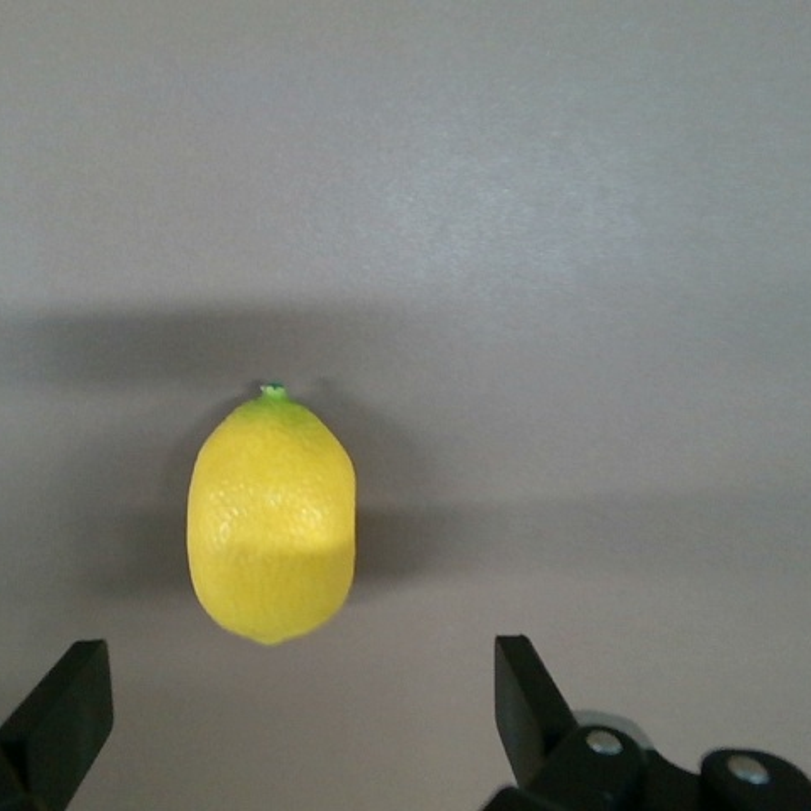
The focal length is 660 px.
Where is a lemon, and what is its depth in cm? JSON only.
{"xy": [269, 541], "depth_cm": 21.3}
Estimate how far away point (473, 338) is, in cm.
25.2
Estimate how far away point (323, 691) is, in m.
0.287
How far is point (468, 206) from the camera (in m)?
0.242
